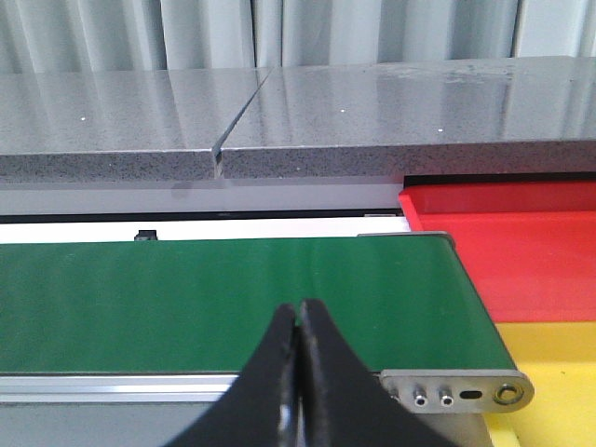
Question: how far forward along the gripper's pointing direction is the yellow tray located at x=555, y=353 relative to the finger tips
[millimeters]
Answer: 183

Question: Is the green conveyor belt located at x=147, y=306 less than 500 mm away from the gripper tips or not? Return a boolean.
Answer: True

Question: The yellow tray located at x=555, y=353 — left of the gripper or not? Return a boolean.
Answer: False

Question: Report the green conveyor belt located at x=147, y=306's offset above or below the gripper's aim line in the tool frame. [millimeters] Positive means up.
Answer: -99

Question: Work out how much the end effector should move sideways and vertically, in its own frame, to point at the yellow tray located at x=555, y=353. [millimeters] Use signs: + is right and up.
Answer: (185, -143)

